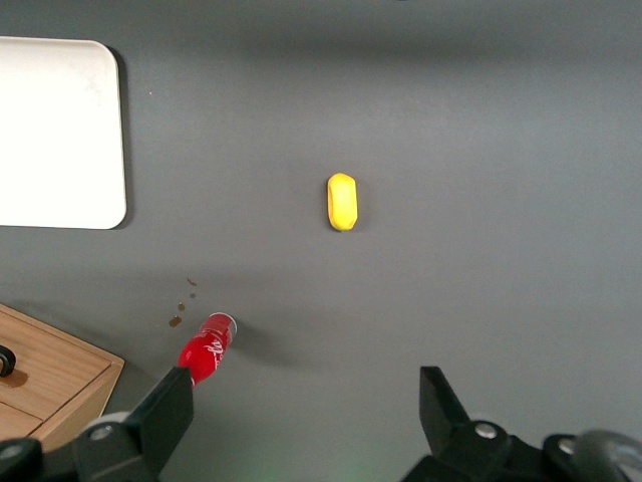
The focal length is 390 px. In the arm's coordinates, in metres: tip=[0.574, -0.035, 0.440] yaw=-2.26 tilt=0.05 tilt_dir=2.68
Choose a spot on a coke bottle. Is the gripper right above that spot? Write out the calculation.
Coke bottle: pixel (207, 347)
Where the gripper would land: (317, 224)
Error right in the image ≈ -0.149 m
Error up in the image ≈ -0.148 m
Image right, in the arm's axes = (cos(yaw), sin(yaw)) = (cos(-2.26), sin(-2.26)) = (-0.636, -0.772)
Image up, in the arm's axes = (-sin(yaw), cos(yaw)) = (0.772, -0.636)
Move = error right × image right + error up × image up = -0.149 × (-0.636, -0.772) + (-0.148) × (0.772, -0.636) = (-0.019, 0.209) m
Target = tip + move = (0.574, -0.035) + (-0.019, 0.209) = (0.555, 0.174) m
Distance to move = √((-0.019)² + 0.209²) = 0.210 m
Lined up (within 0.02 m)? 0.210 ≥ 0.02, so no
